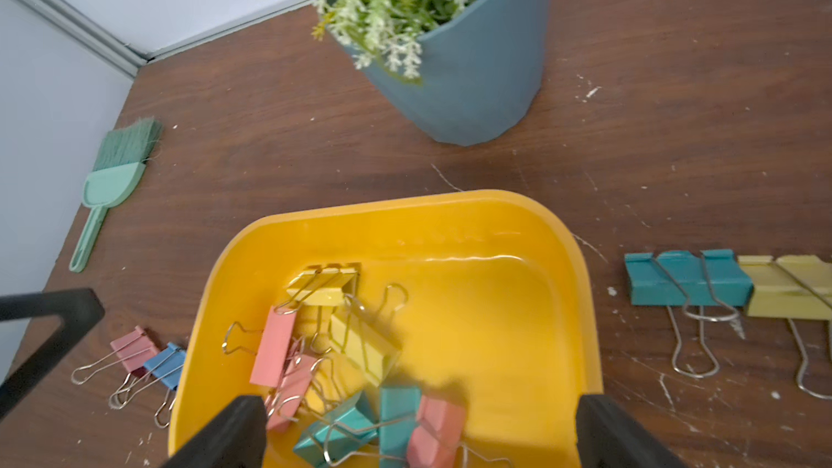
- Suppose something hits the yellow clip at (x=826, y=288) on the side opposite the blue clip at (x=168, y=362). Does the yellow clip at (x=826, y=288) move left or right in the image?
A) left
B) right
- A
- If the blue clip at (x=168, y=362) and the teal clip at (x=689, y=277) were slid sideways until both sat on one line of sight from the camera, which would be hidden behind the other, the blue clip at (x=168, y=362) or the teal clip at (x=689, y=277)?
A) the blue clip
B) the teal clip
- A
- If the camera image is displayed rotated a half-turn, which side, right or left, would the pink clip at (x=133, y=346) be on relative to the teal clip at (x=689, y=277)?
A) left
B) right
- B
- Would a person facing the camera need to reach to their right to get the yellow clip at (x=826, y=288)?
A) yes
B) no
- B
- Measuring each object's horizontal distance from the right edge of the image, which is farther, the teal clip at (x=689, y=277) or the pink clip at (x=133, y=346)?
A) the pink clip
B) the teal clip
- A
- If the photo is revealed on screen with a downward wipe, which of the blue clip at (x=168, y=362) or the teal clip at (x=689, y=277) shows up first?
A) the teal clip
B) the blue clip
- A
